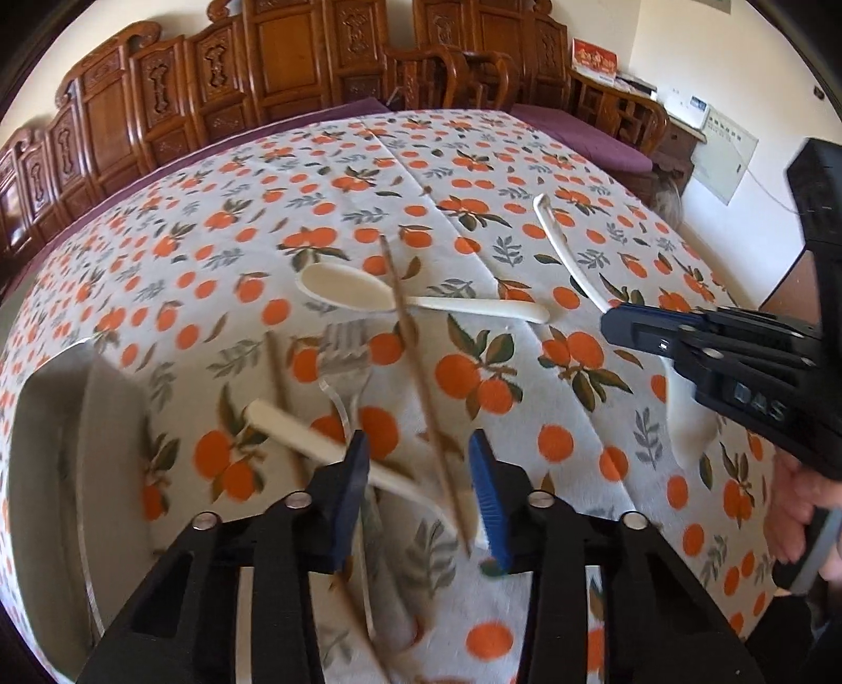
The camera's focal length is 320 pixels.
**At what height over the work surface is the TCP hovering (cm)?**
roughly 2.3 cm

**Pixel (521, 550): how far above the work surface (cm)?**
roughly 7.1 cm

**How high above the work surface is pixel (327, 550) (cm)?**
roughly 7.2 cm

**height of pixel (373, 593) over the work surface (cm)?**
roughly 0.0 cm

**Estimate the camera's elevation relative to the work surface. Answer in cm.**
roughly 15.1 cm

